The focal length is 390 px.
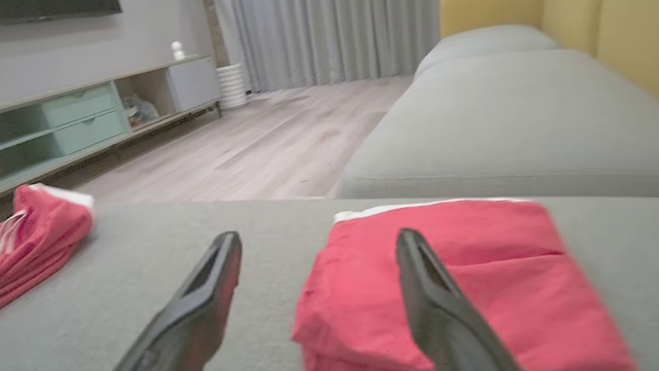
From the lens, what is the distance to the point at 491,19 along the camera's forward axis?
251.1 centimetres

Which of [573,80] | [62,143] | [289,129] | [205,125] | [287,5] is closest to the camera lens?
[573,80]

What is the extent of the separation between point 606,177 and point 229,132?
7.773ft

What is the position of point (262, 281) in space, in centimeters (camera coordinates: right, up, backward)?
(-5.6, -8.1, -31.6)

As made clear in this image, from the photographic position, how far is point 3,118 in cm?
197.3

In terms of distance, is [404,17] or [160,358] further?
[404,17]

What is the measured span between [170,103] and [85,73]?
0.548 meters

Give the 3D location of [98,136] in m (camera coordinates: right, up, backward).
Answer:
(-1.313, 0.277, -2.155)

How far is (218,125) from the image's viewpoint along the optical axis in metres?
2.924

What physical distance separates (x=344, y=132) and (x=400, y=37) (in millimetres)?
1794

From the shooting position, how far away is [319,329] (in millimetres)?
204

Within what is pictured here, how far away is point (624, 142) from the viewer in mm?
553

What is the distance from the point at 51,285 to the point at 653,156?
2.417 feet

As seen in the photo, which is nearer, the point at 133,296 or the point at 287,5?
the point at 133,296

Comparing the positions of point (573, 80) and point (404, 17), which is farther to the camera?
point (404, 17)

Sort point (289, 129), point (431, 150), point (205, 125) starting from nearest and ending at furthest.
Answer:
point (431, 150), point (289, 129), point (205, 125)

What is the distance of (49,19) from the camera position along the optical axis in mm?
2180

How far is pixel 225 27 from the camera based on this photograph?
12.424ft

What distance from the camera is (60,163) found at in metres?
1.933

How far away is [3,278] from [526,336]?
45.6 cm

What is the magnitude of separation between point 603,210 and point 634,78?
33.26 inches

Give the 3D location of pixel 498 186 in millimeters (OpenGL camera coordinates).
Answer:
(238, -2, -557)

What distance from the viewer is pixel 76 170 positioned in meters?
2.400
